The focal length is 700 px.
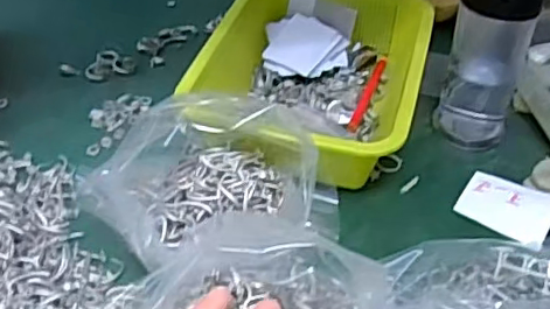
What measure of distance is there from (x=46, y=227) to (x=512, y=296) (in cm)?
34.4

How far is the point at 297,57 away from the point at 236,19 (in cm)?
7.5

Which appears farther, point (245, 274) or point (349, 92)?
point (349, 92)

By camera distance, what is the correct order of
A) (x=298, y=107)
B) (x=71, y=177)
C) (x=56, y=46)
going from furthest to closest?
(x=56, y=46) > (x=298, y=107) > (x=71, y=177)

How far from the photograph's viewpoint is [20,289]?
1.568 feet

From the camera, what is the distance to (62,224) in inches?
21.48

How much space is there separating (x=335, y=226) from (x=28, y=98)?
1.077 feet

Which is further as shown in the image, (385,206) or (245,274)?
(385,206)

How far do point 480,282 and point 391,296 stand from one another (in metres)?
0.063

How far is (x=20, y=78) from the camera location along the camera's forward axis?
0.693 m

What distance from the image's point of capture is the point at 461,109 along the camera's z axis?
62.7 cm

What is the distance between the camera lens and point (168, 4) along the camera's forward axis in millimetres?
801

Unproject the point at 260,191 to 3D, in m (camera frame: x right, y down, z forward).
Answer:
(-0.011, 0.028, 0.525)

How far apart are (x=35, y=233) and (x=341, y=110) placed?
0.926 feet

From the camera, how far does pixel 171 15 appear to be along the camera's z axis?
785 mm

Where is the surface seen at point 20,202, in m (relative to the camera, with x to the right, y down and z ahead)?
(-0.201, 0.038, 0.552)

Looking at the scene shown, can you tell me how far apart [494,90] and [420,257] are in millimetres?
202

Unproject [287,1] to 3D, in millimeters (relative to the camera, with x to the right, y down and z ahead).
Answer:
(14, -163, 737)

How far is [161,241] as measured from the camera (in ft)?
1.639

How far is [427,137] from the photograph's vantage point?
2.169 feet

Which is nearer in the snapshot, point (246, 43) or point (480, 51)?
point (480, 51)

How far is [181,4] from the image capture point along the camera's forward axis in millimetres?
805

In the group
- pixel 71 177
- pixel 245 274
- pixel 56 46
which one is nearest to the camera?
pixel 245 274
